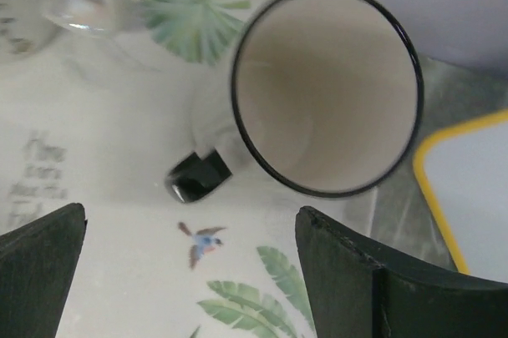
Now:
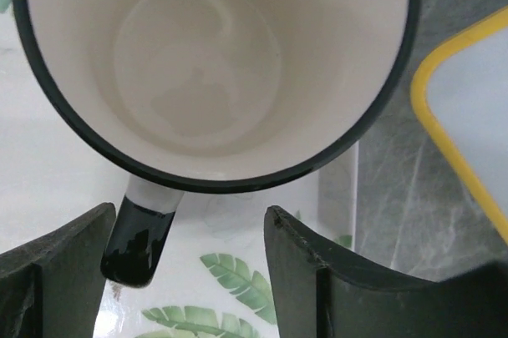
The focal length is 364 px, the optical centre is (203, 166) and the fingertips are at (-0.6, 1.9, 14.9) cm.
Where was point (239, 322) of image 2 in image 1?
[274, 302]
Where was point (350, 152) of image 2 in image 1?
[371, 192]
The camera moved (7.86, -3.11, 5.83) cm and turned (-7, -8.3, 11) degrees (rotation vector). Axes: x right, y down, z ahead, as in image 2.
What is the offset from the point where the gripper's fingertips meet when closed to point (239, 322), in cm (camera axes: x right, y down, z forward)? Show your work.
Same point in image 1: (274, 302)
Lens distortion: small
Corrected for the turn = (274, 302) rotated by (7, 8.3, -11) degrees = (348, 237)
Shift in x = 348 − 239 = 109 px
Pixels from centre = 348 − 203 = 145 px
Depth = (focal length × move right − pixels from centre × move ahead) / shift = (364 × 7.86 − 145 × 5.83) / 109 = (2861.04 − 845.35) / 109 = 2015.69 / 109 = 18.5 cm
Right of the camera = (x − centre x) × depth / focal length = (239 − 203) × 18.5 / 364 = 1.8 cm
Down from the camera = (y − centre y) × depth / focal length = (322 − 166) × 18.5 / 364 = 7.9 cm
Offset = (right, down, depth) − fingertips = (1.8, 7.9, 18.5) − (-0.6, 1.9, 14.9) = (2.4, 6.0, 3.6) cm
Between the fingers? no
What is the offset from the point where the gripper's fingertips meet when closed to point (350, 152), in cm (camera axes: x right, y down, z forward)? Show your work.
Same point in image 1: (371, 192)
Lens distortion: small
Corrected for the turn = (371, 192) rotated by (7, 8.3, -11) degrees = (438, 107)
Shift in x = 438 − 350 = 88 px
Pixels from centre = 438 − 203 = 235 px
Depth = (focal length × move right − pixels from centre × move ahead) / shift = (364 × 7.86 − 235 × 5.83) / 88 = (2861.04 − 1370.05) / 88 = 1490.99 / 88 = 16.9 cm
Right of the camera = (x − centre x) × depth / focal length = (350 − 203) × 16.9 / 364 = 6.8 cm
Down from the camera = (y − centre y) × depth / focal length = (152 − 166) × 16.9 / 364 = -0.6 cm
Offset = (right, down, depth) − fingertips = (6.8, -0.6, 16.9) − (-0.6, 1.9, 14.9) = (7.4, -2.5, 2.0) cm
Between the fingers? no
